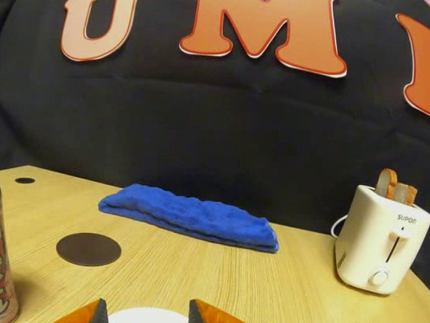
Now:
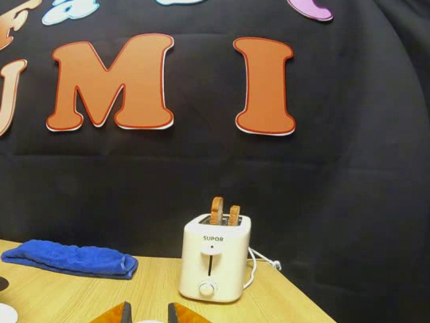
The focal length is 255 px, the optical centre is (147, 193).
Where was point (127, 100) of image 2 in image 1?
[291, 37]
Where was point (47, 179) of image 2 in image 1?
[173, 112]
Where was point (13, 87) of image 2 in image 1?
[129, 5]
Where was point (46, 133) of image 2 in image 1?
[177, 56]
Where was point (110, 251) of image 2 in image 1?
[240, 211]
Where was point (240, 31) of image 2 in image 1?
[398, 8]
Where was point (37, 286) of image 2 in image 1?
[163, 254]
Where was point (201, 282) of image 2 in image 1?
[376, 269]
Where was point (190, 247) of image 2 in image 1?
[378, 224]
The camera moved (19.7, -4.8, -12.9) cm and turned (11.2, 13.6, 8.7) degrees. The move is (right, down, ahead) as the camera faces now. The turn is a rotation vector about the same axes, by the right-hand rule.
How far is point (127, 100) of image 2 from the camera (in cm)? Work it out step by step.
In image 1: (291, 37)
Lens distortion: too large to triangulate
Depth by eye ≈ 62.0 cm
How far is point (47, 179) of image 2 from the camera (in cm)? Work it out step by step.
In image 1: (173, 112)
Lens distortion: too large to triangulate
Depth by eye ≈ 71.7 cm
